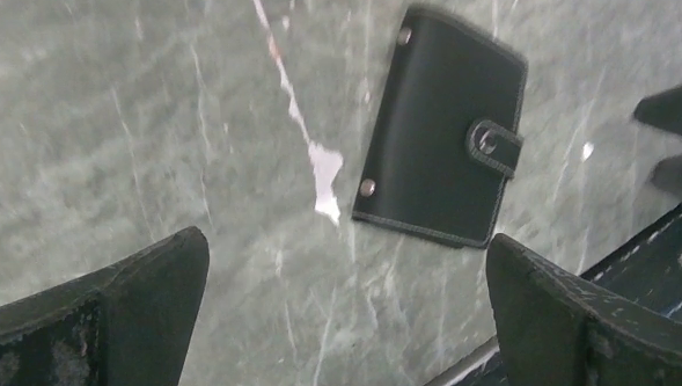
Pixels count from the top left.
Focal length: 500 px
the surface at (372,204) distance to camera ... 0.225 metres
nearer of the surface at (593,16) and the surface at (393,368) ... The surface at (393,368)
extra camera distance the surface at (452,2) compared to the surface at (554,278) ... 0.150 metres
